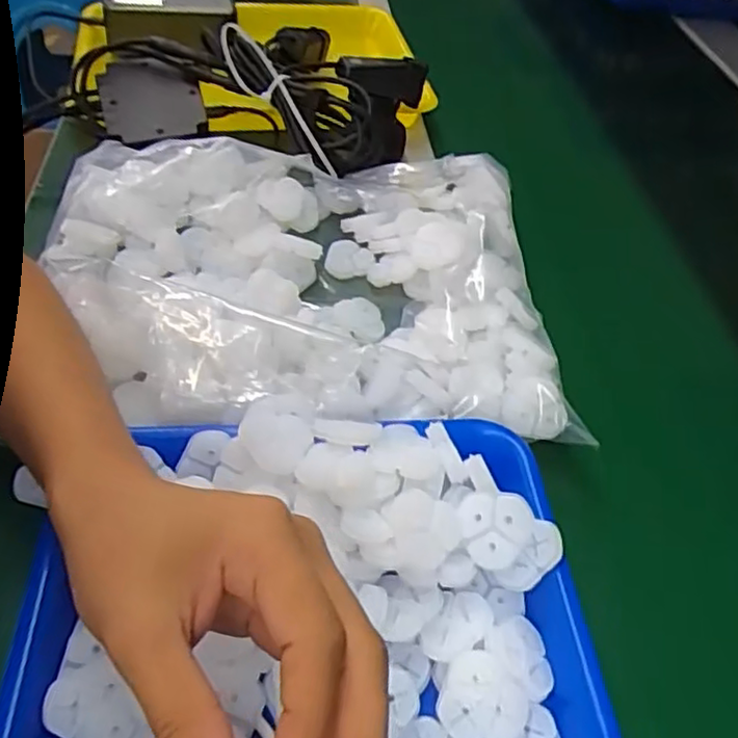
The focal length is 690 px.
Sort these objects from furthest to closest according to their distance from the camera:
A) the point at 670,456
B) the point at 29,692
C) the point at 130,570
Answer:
the point at 670,456 → the point at 29,692 → the point at 130,570

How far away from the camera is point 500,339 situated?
43.8 centimetres

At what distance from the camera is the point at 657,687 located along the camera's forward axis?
0.657 meters

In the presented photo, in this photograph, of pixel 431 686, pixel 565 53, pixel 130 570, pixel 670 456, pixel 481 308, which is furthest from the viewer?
pixel 565 53

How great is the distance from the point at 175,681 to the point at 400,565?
14.1 centimetres

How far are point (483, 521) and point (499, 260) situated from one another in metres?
0.244

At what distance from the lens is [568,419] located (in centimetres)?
40.1

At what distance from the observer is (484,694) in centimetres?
29.4

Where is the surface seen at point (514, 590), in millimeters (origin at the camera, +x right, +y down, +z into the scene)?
(70, 107, 333)

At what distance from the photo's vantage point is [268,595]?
0.203 meters

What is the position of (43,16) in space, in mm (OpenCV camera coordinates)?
(-690, -747, 1460)

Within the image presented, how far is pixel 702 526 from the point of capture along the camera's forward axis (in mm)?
654

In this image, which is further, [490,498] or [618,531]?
[618,531]

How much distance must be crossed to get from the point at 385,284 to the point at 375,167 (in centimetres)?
10.3

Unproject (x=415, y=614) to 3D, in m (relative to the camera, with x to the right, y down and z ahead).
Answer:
(0.021, 0.114, 0.319)

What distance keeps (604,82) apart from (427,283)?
756 mm

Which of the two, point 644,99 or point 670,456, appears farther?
point 644,99

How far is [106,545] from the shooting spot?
8.86 inches

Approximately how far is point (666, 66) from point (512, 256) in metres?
0.665

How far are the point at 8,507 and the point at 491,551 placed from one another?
0.817ft

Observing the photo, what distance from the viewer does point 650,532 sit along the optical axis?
686mm

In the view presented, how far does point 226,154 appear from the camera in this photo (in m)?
0.516

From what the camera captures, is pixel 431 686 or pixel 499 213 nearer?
pixel 431 686
